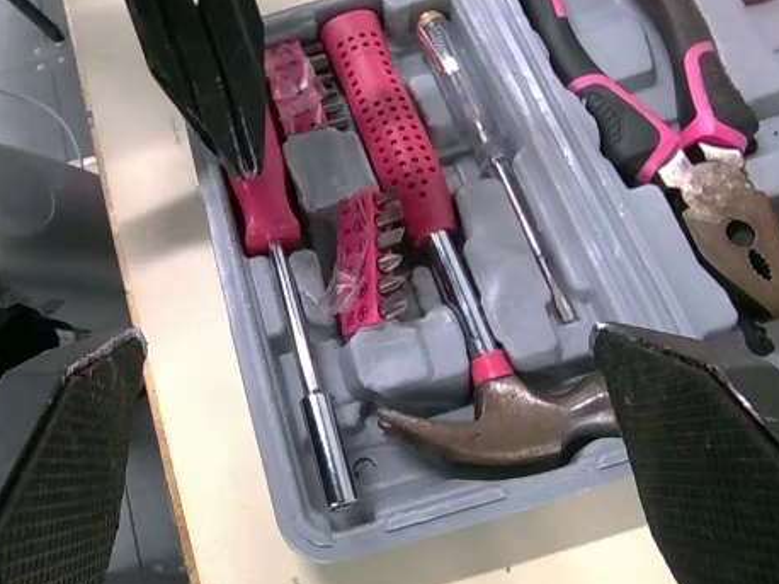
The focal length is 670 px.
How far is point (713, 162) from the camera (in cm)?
21.3
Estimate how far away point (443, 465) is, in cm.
19.3
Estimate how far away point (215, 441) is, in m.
0.218
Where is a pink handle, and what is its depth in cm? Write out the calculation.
Position in the image: (386, 120)
Endpoints: (362, 137), (417, 114)
Size in pixels = √((417 − 362)² + (137 − 114)²) = 60 px
Actual size ≈ 2.1 cm
Distance from the camera = focal length × actual size / size in pixels = 670 × 2.1 / 60 = 23.4 cm
